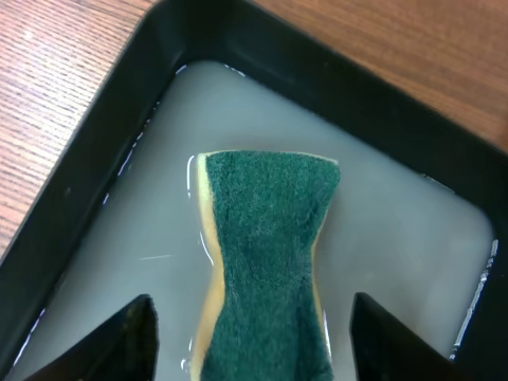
how much sideways and how much vertical for the gripper to target the green sponge at (265,189)
0.5cm to the right, then 1.8cm up
The green sponge at (265,189): how far in front of the fingers, along the direction the hand points?
[A] 7.5cm
[B] 4.2cm
B
